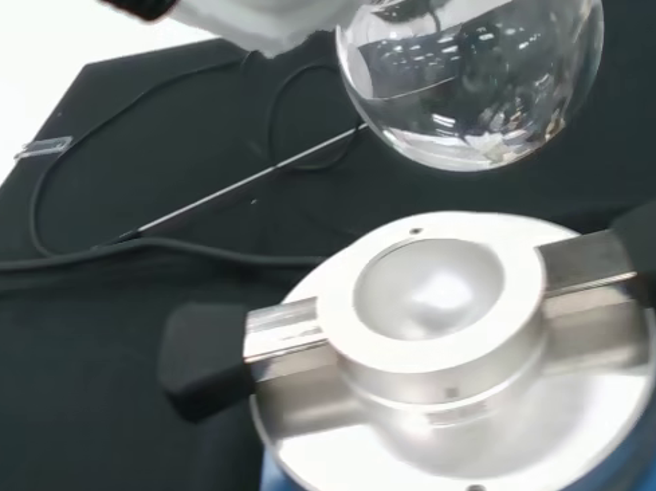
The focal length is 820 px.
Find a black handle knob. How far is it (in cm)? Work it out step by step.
Location: (203, 374)
Endpoints: (158, 366), (242, 357)
Size in pixels = √((242 - 158)² + (366 - 357)²) = 84 px
Real size ≈ 2.8 cm
Distance from the camera = focal length · real size / size in pixels = 820 · 2.8 / 84 = 27.3 cm
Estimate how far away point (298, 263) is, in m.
0.484
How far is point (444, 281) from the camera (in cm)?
29.2
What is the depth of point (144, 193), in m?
0.597
